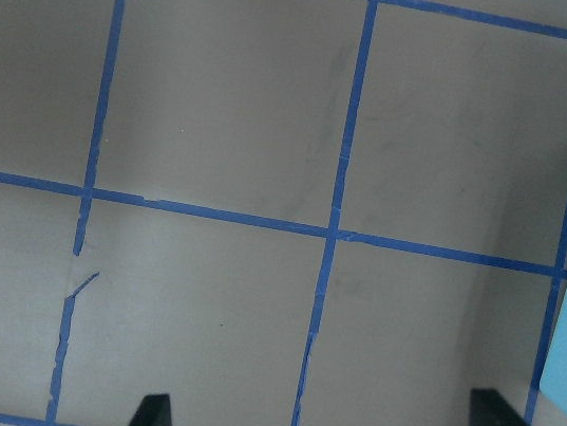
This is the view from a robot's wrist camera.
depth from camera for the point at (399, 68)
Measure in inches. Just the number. 19.5
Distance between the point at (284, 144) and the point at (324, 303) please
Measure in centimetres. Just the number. 16.6
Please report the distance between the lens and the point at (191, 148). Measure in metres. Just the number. 0.488
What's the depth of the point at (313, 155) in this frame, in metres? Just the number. 0.493
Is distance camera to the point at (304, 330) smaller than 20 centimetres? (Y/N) N
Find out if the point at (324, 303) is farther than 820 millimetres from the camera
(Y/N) N
